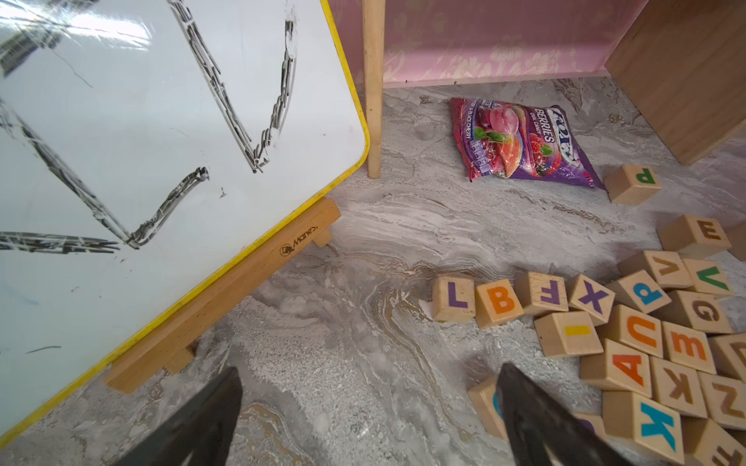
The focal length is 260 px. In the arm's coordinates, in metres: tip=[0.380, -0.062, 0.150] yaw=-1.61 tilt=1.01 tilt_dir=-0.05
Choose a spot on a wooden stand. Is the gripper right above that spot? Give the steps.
Wooden stand: pixel (161, 350)
Where the gripper would land: (368, 388)
Gap right in the picture ≈ -0.142 m
Gap up in the picture ≈ 0.020 m
Picture right, in the arm's axes = (cos(yaw), sin(yaw)) = (cos(-1.61), sin(-1.61)) = (-0.039, -0.999)
Picture up, in the arm's axes = (-sin(yaw), cos(yaw)) = (0.999, -0.039)
Move = gap right × picture right + gap up × picture up = -0.142 × (-0.039, -0.999) + 0.020 × (0.999, -0.039) = (0.026, 0.141) m
New position = tip + move = (0.380, -0.062) + (0.026, 0.141) = (0.406, 0.079) m
Length of the move = √(0.026² + 0.141²) = 0.143 m
Lined up (within 0.02 m)? 0.143 ≥ 0.02, so no
